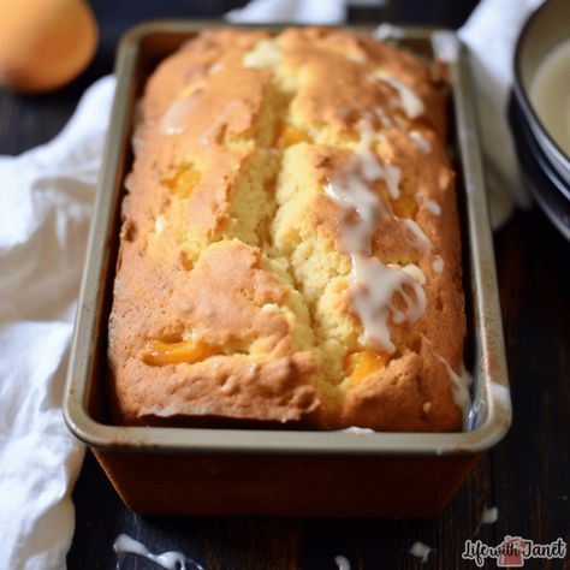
<question>what depth is the metal loaf pan at
Tell me briefly.</question>
<answer>It's about 36.5 cm away.</answer>
<question>what depth is the peach loaf cake at
Tell me briefly.</question>
<answer>It's about 41.3 cm away.</answer>
<question>what depth is the spot at column 369, row 268 at
Tell me briefly.</question>
<answer>It's about 40.2 cm away.</answer>
<question>what depth is the spot at column 207, row 166 at
Tell me briefly.</question>
<answer>It's about 42.7 cm away.</answer>
<question>what depth is the spot at column 338, row 471 at
Tell me briefly.</question>
<answer>It's about 37.7 cm away.</answer>
<question>what depth is the spot at column 195, row 227 at
Tell me briefly.</question>
<answer>It's about 41.2 cm away.</answer>
<question>How far do you reckon the metal loaf pan at column 284, row 453 is from the peach loaf cake at column 289, row 241? Tell me briefly.</question>
<answer>About 8.1 cm, straight-line.</answer>
<question>Straight-line distance, the spot at column 369, row 268 to the spot at column 338, row 471? Tell me briefly.</question>
<answer>I get 6.8 cm.</answer>
